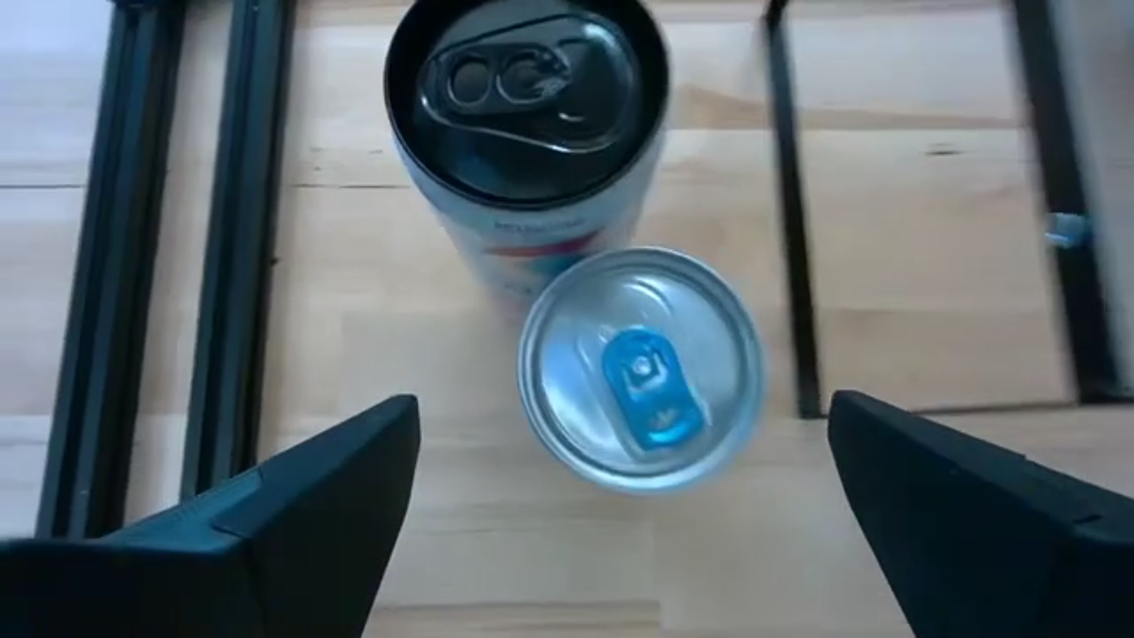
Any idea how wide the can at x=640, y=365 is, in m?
Roughly 0.052 meters

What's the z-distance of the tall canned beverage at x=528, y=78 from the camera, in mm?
Roughly 107 millimeters

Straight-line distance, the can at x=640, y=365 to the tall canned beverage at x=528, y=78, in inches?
Roughly 2.4 inches

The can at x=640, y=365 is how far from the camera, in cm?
Roughly 12.1 centimeters

